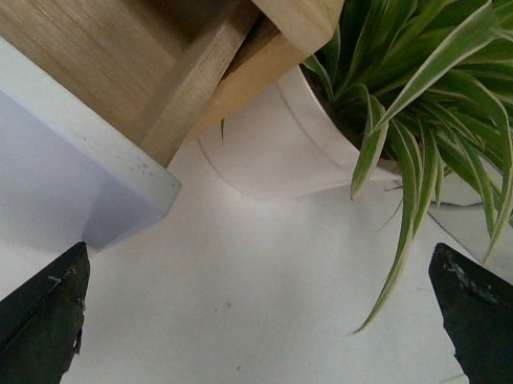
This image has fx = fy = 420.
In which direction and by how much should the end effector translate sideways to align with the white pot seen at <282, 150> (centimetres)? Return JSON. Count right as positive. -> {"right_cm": 3.6}
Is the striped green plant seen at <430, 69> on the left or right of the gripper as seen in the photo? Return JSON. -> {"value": "right"}
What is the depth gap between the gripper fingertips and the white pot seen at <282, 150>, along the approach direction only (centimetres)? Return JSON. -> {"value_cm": 18.1}
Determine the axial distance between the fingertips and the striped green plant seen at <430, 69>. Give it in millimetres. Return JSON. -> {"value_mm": 61}
